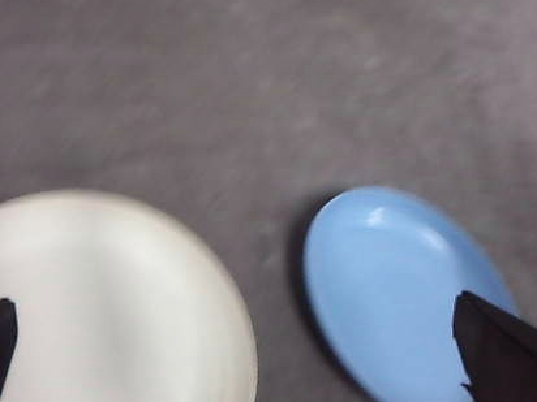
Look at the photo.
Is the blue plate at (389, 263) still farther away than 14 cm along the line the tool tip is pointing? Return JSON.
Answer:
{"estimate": true}
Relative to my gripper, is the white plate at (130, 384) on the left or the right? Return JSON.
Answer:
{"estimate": "left"}
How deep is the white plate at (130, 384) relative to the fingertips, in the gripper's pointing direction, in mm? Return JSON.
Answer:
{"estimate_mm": 183}
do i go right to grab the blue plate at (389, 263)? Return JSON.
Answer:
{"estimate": true}
